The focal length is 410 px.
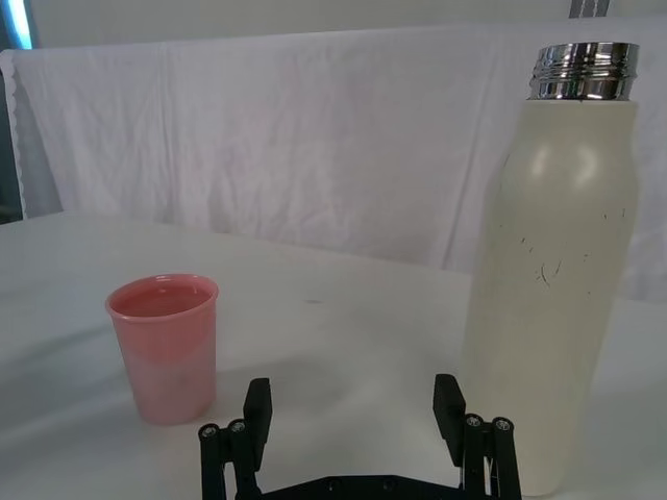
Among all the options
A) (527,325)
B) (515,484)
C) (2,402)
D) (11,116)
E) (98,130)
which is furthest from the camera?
(11,116)

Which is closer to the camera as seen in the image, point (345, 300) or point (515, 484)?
point (515, 484)

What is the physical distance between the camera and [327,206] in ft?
2.174

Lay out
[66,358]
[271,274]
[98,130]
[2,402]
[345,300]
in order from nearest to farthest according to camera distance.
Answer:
[2,402] < [66,358] < [345,300] < [271,274] < [98,130]

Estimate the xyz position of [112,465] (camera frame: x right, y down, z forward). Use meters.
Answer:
(-0.134, 0.125, 0.242)

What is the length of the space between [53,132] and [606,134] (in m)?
1.031

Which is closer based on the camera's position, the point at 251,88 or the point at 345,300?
the point at 345,300

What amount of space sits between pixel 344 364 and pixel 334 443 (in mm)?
87

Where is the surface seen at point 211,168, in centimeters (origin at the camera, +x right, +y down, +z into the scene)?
(-22.6, -15.8, 73.2)

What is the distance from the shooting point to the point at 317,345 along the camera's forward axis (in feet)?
1.209

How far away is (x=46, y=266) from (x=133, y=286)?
1.184 ft

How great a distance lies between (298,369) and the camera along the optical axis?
1.101 ft

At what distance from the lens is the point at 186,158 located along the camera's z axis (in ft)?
2.456

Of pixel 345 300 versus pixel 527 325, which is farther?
pixel 345 300

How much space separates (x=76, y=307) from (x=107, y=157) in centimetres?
50.7

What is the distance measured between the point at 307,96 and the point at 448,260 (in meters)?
0.326

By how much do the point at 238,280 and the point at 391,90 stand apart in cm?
33.3

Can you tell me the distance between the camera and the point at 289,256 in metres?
0.584

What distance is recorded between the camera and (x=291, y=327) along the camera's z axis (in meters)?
0.398

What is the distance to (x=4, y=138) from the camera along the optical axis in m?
0.931

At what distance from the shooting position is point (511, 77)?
50.6 cm

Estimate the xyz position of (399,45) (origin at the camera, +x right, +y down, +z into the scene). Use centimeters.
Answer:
(8.3, -28.4, 54.7)

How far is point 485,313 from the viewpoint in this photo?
20.6cm
